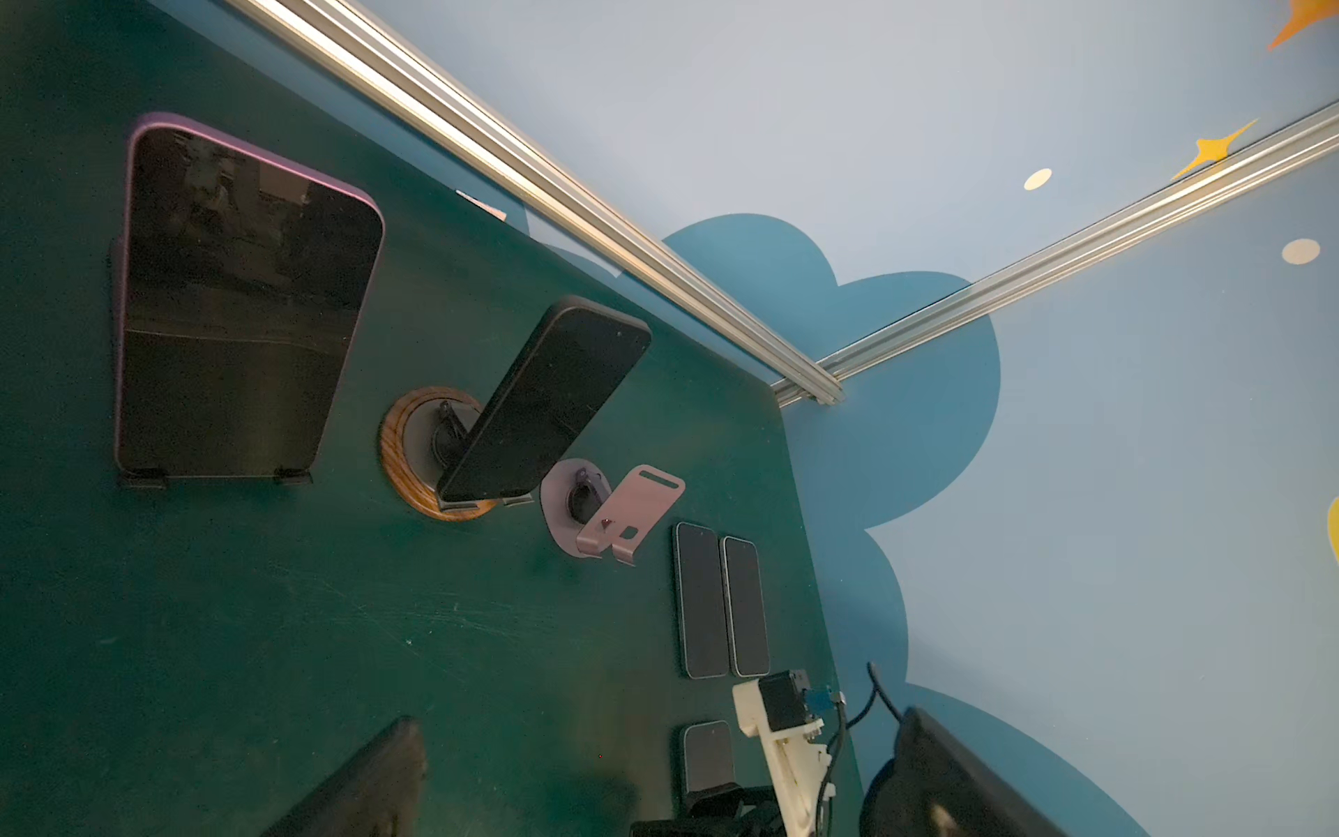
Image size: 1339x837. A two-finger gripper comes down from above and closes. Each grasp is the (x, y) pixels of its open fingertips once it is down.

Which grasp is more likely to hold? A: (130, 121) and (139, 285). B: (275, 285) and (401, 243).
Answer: A

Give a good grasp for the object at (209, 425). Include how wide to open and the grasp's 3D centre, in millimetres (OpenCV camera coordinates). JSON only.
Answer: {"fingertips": [[77, 181], [389, 292]], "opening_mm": 86, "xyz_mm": [-148, -76, 175]}

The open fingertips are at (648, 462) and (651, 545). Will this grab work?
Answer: Yes

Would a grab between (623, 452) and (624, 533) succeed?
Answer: Yes

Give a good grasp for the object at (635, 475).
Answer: [[636, 460], [652, 541]]

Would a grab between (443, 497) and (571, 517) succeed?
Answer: No

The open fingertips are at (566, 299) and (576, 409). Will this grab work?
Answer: Yes

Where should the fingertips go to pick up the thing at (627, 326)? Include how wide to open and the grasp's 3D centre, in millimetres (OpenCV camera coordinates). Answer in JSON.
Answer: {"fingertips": [[511, 325], [633, 380]], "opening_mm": 81, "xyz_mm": [-43, -53, 249]}

